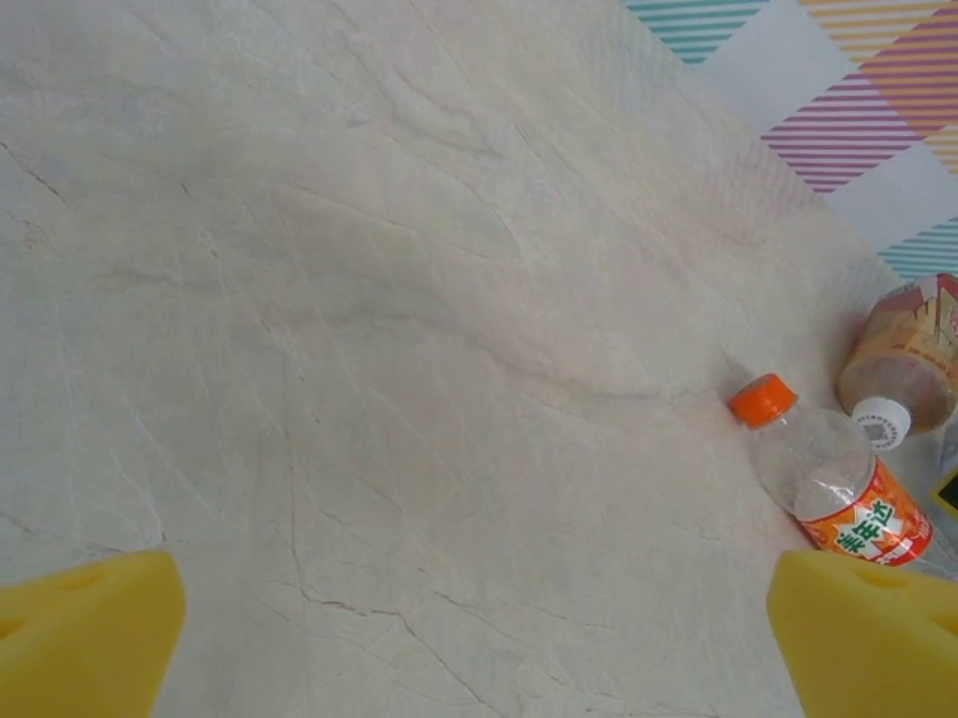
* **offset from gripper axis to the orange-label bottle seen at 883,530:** 21.3 cm right, 13.8 cm down
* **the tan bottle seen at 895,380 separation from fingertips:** 41.0 cm
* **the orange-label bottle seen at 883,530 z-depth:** 30.0 cm
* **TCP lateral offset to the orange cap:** 16.3 cm right
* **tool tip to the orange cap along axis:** 21.2 cm
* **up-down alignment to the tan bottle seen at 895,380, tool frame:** 11.0 cm down
